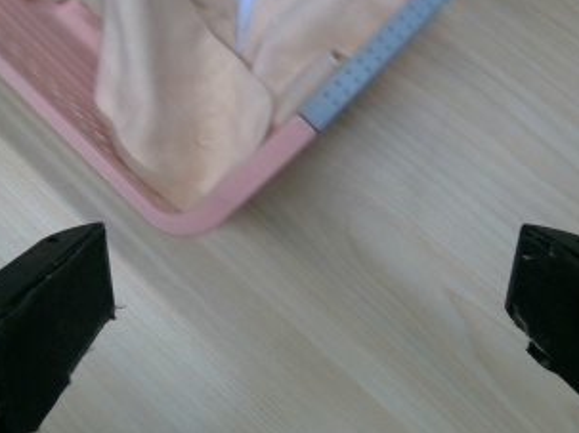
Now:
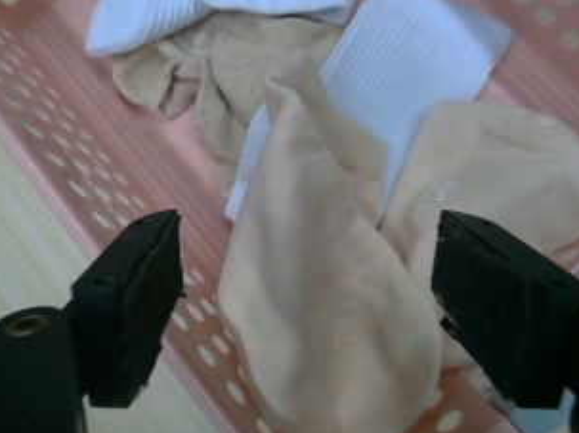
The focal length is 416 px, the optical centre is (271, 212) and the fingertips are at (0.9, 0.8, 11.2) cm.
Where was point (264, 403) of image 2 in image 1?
[128, 155]
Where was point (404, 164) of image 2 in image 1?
[251, 8]
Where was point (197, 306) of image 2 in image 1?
[81, 114]
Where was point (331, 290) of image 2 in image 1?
[192, 92]
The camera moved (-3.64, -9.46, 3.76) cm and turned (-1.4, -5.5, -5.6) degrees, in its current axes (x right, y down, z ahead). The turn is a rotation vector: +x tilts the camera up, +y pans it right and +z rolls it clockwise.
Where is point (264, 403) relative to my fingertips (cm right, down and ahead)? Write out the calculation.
Match in image 1: (128, 155)
Lens distortion: small
With the camera's turn undone = (128, 155) rotated by (1.4, 5.5, 5.6) degrees = (177, 135)
Shift in y = 135 − 403 = -268 px
Pixels from centre = 135 − 212 = -77 px
Depth = (focal length × move down − pixels from centre × move ahead) / shift = (416 × (-9.46) − (-77) × 3.76) / (-268) = (-3935.36 − (-289.52)) / (-268) = -3645.84 / (-268) = 13.6 cm
Right of the camera = (x − centre x) × depth / focal length = (264 − 271) × 13.6 / 416 = -0.2 cm
Down from the camera = (y − centre y) × depth / focal length = (403 − 212) × 13.6 / 416 = 6.2 cm
From the fingertips = (right, down, depth) − fingertips = (-0.2, 6.2, 13.6) − (0.9, 0.8, 11.2) = (-1.1, 5.4, 2.4) cm
Would the fingertips close on that exact spot? no
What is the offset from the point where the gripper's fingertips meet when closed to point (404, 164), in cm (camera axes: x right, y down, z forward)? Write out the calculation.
Match in image 1: (251, 8)
Lens distortion: small
With the camera's turn undone = (251, 8) rotated by (1.4, 5.5, 5.6) degrees = (312, -4)
Shift in y = -4 − 164 = -168 px
Pixels from centre = -4 − 212 = -216 px
Depth = (focal length × move down − pixels from centre × move ahead) / shift = (416 × (-9.46) − (-216) × 3.76) / (-168) = (-3935.36 − (-812.16)) / (-168) = -3123.2 / (-168) = 18.6 cm
Right of the camera = (x − centre x) × depth / focal length = (404 − 271) × 18.6 / 416 = 5.9 cm
Down from the camera = (y − centre y) × depth / focal length = (164 − 212) × 18.6 / 416 = -2.1 cm
From the fingertips = (right, down, depth) − fingertips = (5.9, -2.1, 18.6) − (0.9, 0.8, 11.2) = (5.0, -2.9, 7.4) cm
Would the fingertips close on that exact spot? no
